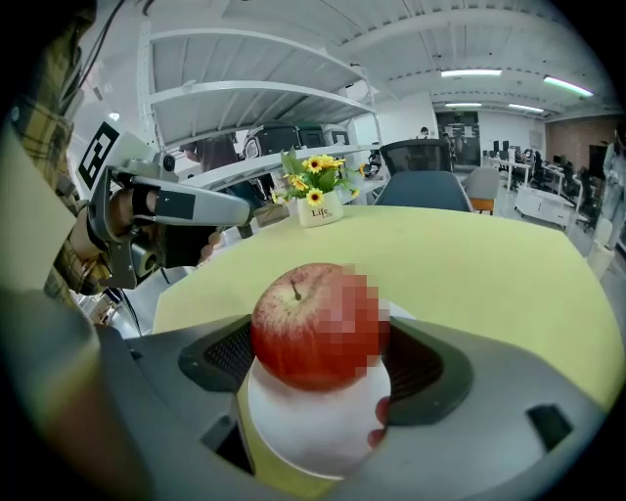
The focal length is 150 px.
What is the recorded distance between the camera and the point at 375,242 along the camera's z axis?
0.831ft

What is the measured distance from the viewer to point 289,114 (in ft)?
3.395

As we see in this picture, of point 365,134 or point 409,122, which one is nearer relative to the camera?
point 409,122

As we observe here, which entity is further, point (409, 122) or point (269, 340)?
point (409, 122)

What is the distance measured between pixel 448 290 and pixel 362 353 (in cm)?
14.9

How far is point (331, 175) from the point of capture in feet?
1.065

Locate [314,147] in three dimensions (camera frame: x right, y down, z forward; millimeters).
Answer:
(-20, -729, 979)

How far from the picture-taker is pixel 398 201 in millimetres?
573

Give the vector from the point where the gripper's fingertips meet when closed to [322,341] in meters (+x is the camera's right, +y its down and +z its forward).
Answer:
(0.009, -0.012, -0.050)

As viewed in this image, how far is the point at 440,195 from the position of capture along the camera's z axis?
1.532 ft

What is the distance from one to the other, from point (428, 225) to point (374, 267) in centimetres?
17.0

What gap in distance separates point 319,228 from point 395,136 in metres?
5.728

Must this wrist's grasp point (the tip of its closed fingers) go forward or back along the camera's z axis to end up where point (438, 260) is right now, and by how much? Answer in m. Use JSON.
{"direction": "forward", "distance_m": 0.066}

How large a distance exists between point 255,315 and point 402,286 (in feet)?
0.522

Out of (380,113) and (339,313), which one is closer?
(339,313)

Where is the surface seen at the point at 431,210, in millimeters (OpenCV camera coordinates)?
(281, -85, 305)

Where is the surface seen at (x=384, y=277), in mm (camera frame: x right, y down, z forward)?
(87, 41, 178)

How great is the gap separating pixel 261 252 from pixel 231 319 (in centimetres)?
27.2

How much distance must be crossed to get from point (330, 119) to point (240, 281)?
1.931 meters

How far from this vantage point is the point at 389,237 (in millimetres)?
256

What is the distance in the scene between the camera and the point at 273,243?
1.198 ft

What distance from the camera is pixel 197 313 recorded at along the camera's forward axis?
0.645ft

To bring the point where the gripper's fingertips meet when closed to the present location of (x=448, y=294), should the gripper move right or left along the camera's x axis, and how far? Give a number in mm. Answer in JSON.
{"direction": "right", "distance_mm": 152}

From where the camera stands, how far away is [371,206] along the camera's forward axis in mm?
418

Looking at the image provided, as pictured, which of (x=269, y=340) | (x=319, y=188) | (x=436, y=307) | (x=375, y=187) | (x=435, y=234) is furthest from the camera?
(x=375, y=187)

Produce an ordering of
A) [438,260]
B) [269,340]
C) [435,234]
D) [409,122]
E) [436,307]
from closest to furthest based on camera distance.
[269,340], [436,307], [438,260], [435,234], [409,122]

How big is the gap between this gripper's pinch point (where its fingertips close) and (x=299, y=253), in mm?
183
